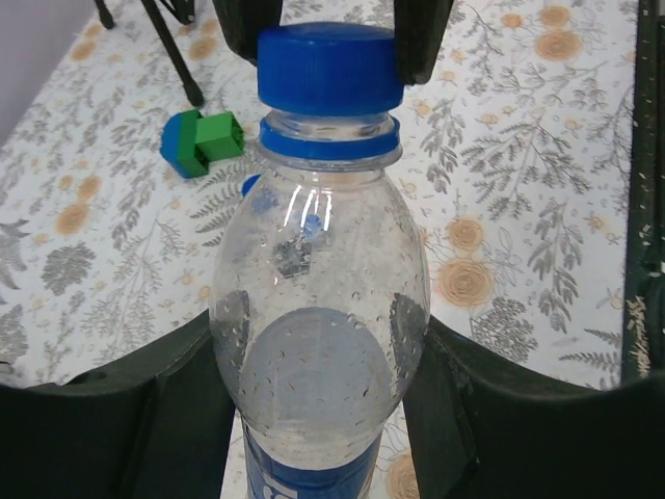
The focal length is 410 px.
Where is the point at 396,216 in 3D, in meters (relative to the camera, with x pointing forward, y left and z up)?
(0.094, -0.017, 0.008)

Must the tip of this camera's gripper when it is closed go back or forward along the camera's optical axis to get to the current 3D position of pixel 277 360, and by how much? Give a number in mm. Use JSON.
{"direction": "back", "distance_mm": 57}

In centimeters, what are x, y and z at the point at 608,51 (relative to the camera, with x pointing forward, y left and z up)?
(37.2, -26.3, 18.7)

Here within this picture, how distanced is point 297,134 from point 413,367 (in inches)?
2.52

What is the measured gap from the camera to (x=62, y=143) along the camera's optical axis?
502 millimetres

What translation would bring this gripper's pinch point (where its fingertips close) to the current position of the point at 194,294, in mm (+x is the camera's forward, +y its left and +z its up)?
(220, 116, -20)

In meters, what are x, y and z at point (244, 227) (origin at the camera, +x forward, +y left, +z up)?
(0.094, 0.018, 0.006)

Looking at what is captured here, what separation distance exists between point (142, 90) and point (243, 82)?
14.0cm

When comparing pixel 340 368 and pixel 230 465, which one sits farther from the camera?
pixel 230 465

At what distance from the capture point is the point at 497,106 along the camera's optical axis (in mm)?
376

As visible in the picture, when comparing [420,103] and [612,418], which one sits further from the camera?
[420,103]

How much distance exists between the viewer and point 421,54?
0.071 meters

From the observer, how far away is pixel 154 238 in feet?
1.335

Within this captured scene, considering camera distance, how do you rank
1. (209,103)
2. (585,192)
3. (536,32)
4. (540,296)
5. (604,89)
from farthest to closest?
(209,103)
(536,32)
(604,89)
(585,192)
(540,296)

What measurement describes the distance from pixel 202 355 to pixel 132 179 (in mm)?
413

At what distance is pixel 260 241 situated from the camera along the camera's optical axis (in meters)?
0.090

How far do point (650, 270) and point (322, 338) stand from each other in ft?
1.036

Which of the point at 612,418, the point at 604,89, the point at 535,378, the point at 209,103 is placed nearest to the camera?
the point at 612,418

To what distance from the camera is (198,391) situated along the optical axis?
9.1cm

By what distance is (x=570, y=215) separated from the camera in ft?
1.046

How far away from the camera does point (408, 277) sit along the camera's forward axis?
9.6 cm

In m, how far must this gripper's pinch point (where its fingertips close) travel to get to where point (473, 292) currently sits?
0.201

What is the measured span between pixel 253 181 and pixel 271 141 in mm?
318

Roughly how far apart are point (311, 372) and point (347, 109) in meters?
0.057

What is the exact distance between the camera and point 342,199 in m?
0.086

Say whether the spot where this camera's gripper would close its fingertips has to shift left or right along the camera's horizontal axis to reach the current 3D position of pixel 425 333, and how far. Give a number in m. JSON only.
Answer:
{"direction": "right", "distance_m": 0.027}

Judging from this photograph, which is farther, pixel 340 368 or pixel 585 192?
pixel 585 192
